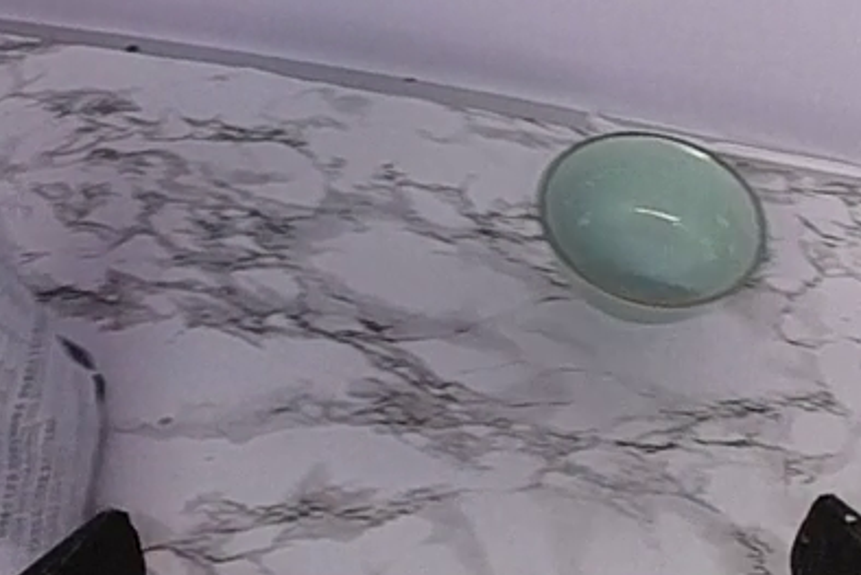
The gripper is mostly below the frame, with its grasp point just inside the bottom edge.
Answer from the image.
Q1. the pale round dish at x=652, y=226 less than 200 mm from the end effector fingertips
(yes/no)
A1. No.

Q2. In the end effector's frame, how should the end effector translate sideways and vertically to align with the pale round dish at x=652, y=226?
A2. 107 mm to the right, then 117 mm down.

